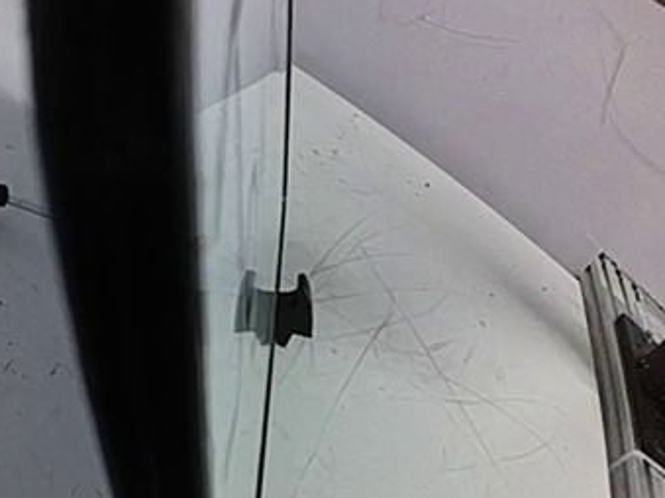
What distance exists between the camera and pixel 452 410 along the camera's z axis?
0.379 metres

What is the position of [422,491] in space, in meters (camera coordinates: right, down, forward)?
(0.047, 0.117, 0.314)

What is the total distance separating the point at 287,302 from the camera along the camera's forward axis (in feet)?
1.124

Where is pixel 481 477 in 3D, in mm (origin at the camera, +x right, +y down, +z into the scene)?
(85, 123, 350)

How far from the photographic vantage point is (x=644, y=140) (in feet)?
2.129

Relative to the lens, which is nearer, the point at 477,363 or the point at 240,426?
the point at 240,426

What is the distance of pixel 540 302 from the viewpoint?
58.0 centimetres

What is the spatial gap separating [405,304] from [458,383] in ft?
0.208

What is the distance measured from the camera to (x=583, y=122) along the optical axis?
2.150 ft

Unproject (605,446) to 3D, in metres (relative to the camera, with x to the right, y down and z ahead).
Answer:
(0.210, 0.141, 0.464)

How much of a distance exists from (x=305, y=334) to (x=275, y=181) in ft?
0.485

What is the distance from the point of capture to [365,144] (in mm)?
609

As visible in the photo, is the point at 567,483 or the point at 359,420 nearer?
the point at 359,420

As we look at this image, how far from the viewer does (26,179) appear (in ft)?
1.029

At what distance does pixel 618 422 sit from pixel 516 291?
0.467 feet

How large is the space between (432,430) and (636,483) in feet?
0.638

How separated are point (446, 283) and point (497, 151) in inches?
9.79

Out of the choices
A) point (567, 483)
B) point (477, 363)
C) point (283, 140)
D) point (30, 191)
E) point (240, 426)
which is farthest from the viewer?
point (283, 140)

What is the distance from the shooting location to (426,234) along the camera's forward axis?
21.12 inches

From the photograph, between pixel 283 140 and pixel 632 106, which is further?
pixel 632 106

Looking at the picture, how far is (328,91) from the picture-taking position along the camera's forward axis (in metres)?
0.666

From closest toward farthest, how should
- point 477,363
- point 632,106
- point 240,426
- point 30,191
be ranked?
1. point 240,426
2. point 30,191
3. point 477,363
4. point 632,106

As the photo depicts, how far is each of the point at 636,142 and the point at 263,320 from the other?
499mm
